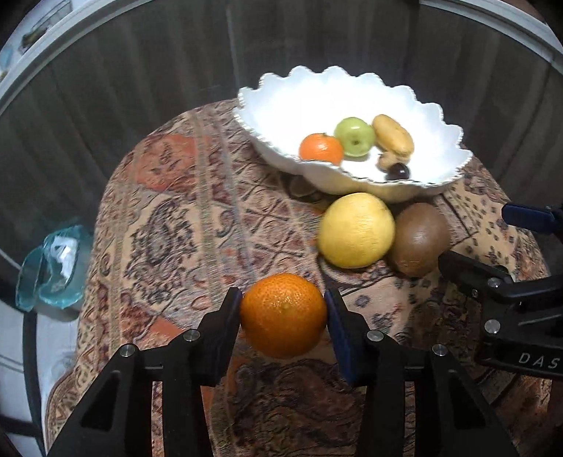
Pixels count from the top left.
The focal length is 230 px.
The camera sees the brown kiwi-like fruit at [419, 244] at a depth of 14.5 cm.
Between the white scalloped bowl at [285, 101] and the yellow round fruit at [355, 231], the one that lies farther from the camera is the white scalloped bowl.
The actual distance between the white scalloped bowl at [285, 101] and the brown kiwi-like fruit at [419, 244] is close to 26.1 cm.
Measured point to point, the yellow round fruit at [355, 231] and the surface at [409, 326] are 9.2 cm apart.
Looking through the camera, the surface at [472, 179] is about 23.1 cm away.
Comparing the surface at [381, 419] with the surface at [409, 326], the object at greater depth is the surface at [409, 326].
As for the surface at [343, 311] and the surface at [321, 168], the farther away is the surface at [321, 168].
